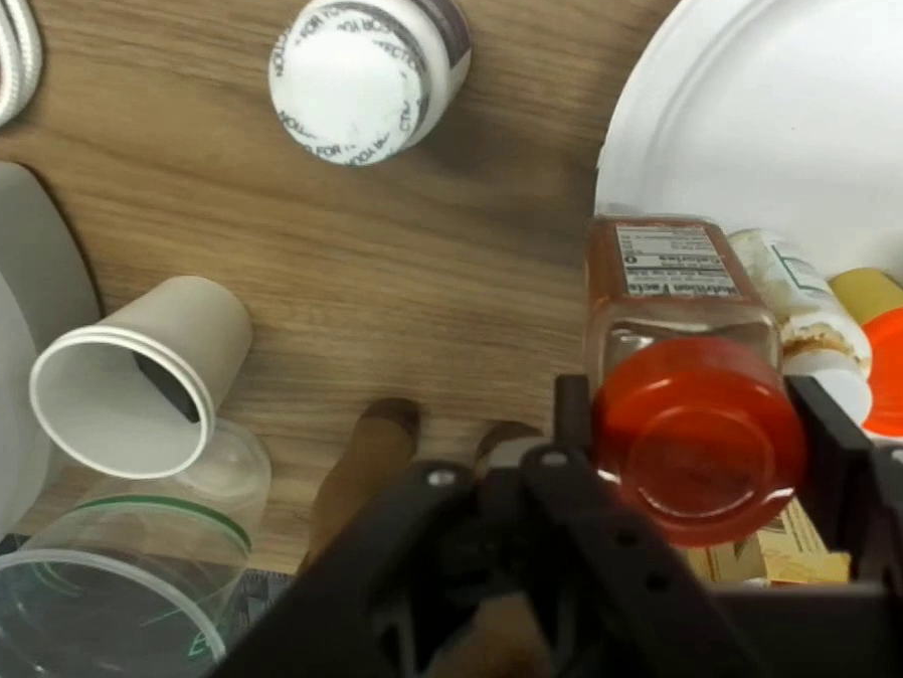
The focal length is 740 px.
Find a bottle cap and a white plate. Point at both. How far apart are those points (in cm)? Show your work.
Bottle cap: at (699, 438), depth ≈ 14.4 cm
White plate: at (852, 82), depth ≈ 26.4 cm
Offset across the image ≈ 13.3 cm
Depth offset = 26.4 - 14.4 = 12.0 cm
Distance = √(offset across the image² + depth offset²) = √(13.3² + 12.0²) = 17.9 cm
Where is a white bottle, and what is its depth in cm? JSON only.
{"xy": [820, 332], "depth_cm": 22.7}
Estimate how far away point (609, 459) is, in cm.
14.8
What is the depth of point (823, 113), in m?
0.27
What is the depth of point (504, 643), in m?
0.23
